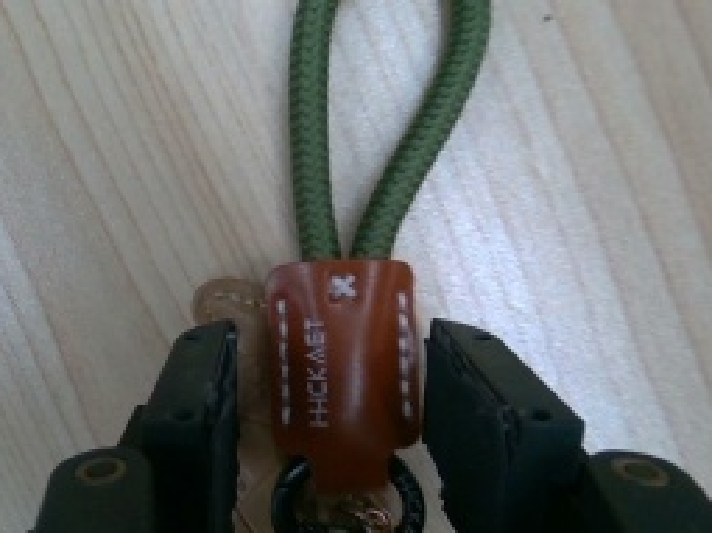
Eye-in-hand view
What's the actual width across the orange tag at (x=344, y=389)? In millimetres, please. Just the number. 21
What would the orange tag at (x=344, y=389) measure tip to tip? In millimetres, please. Just the number. 33
How far does the camera sit from the orange tag at (x=344, y=389)? In millimetres, please. Just the number. 84
